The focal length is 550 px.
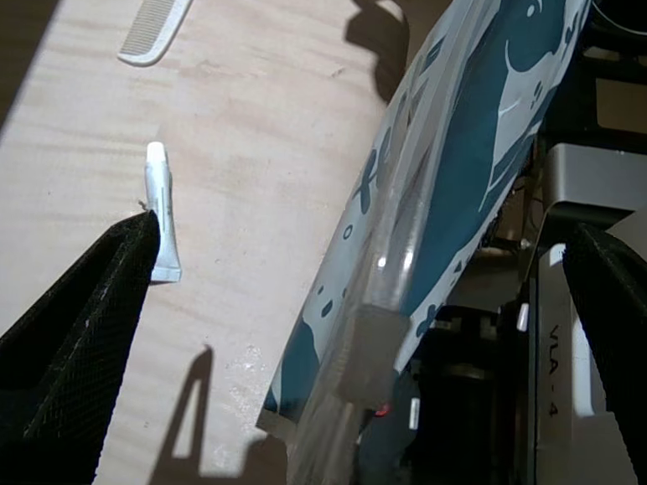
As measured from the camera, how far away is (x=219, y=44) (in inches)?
12.54

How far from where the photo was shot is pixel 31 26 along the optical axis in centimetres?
30.9

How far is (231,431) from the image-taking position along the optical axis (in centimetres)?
24.5

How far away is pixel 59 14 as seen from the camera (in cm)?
31.4

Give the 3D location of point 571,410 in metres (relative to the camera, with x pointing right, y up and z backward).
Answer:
(0.154, -0.104, -0.335)

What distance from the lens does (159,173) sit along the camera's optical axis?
0.273m

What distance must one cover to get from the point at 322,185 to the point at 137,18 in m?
0.148

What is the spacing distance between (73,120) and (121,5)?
8.1 centimetres

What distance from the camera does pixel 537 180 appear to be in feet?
1.445

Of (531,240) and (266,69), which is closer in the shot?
(266,69)

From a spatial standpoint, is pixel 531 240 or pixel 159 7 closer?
pixel 159 7

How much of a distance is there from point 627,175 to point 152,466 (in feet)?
1.281

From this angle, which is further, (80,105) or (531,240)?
(531,240)

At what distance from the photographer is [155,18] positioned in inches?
12.52

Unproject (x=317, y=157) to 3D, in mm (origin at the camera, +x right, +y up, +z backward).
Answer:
(-3, 46, -300)

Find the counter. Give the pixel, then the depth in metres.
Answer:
(251,109), 0.306 metres

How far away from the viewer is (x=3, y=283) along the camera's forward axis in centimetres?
25.7
